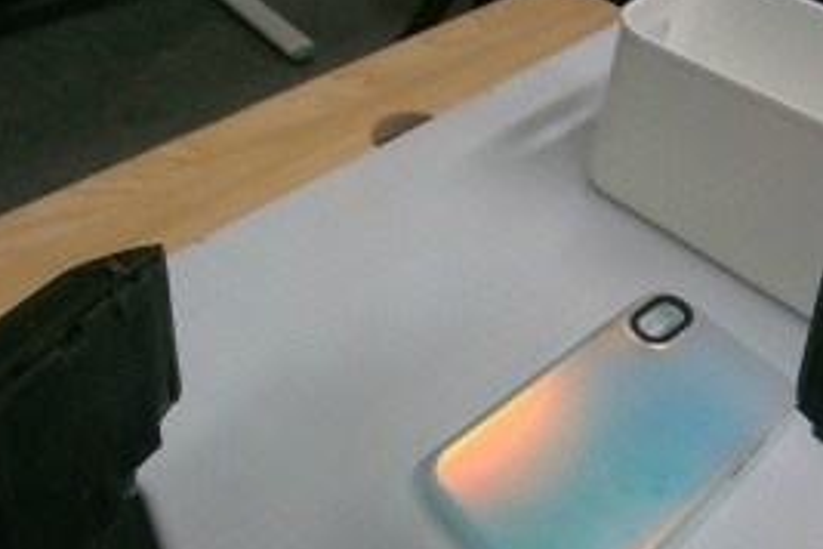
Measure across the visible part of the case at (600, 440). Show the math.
Actual size: about 7.5 cm
Edges: (537, 377), (683, 523)
Size in pixels = sqrt((683 - 537)^2 + (523 - 377)^2) = 206 px
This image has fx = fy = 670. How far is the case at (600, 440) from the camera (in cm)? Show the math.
Depth = focal length * actual size / size in pixels = 670 * 7.5 / 206 = 24.4 cm
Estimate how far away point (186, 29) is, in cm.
161.6
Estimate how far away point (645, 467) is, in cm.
25.3
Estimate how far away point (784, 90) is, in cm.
34.6
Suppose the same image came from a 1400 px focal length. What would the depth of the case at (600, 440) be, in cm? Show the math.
Depth = focal length * actual size / size in pixels = 1400 * 7.5 / 206 = 51.0 cm
